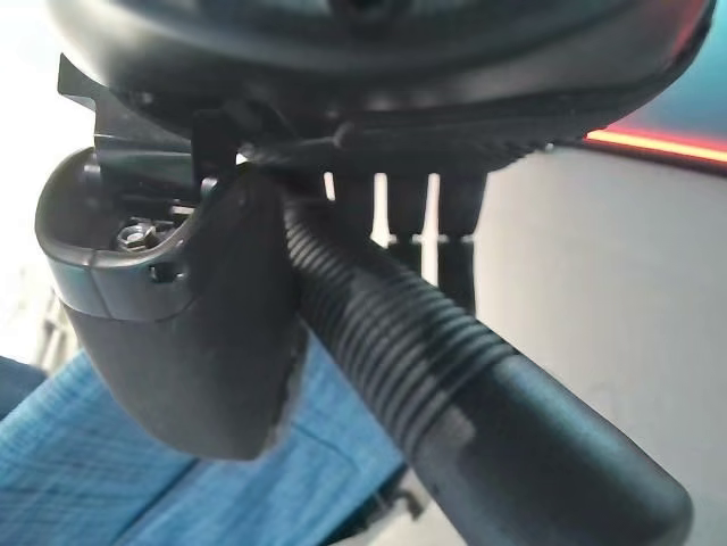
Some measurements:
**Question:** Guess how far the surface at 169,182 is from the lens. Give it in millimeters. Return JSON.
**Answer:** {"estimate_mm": 62}

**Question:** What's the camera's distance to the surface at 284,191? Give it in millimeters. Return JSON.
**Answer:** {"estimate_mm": 91}

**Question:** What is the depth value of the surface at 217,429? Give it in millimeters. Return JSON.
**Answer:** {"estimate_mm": 81}

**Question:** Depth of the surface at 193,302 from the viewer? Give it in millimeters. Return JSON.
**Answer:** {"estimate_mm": 62}

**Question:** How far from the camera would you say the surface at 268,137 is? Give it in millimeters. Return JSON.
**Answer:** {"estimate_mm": 69}

